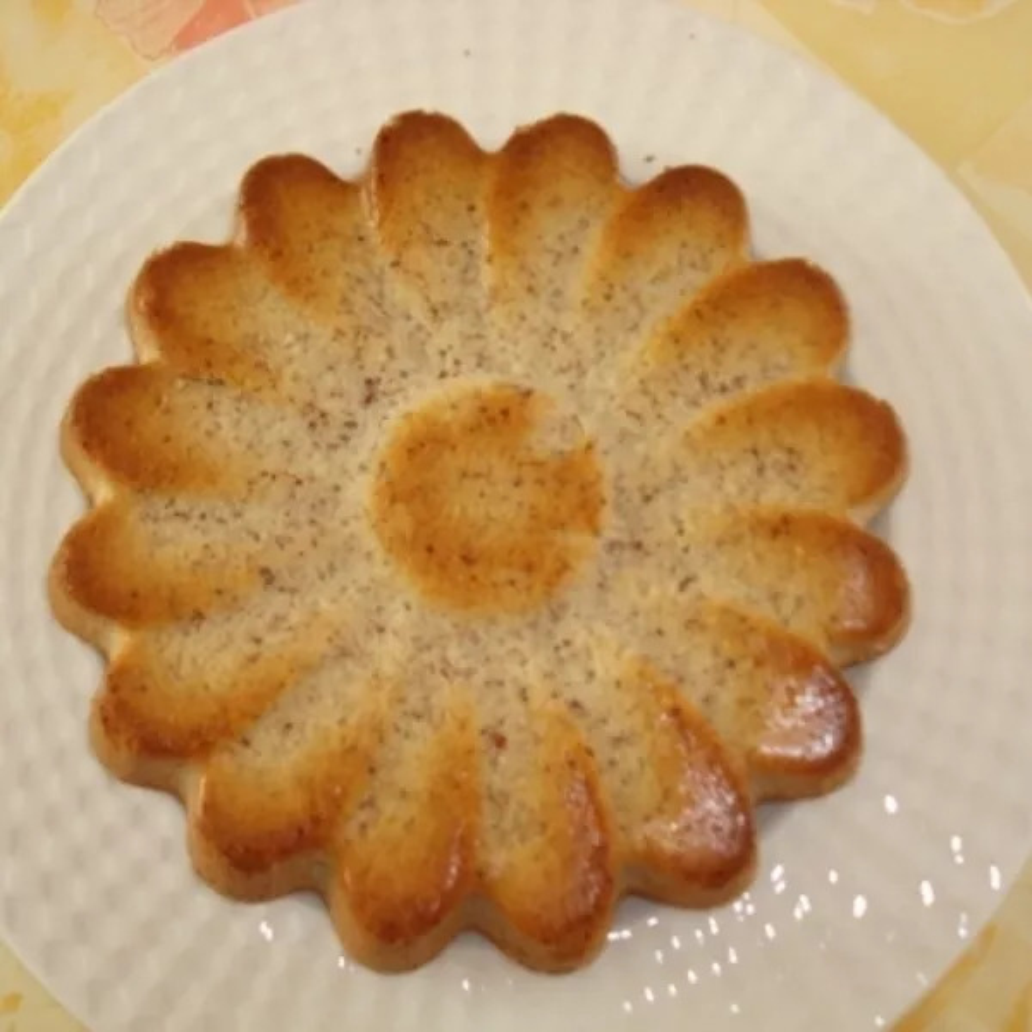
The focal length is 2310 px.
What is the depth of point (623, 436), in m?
0.62
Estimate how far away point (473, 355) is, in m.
0.63
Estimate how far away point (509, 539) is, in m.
0.60
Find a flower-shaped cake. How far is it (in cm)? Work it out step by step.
Pixel: (479, 540)
Opposite edges: (107, 761), (843, 320)
Size in pixels = sqrt((843 - 107)^2 + (761 - 320)^2) = 858 px
True size: about 22.5 cm
Distance = focal length * true size / size in pixels = 2310 * 22.5 / 858 = 60.6 cm
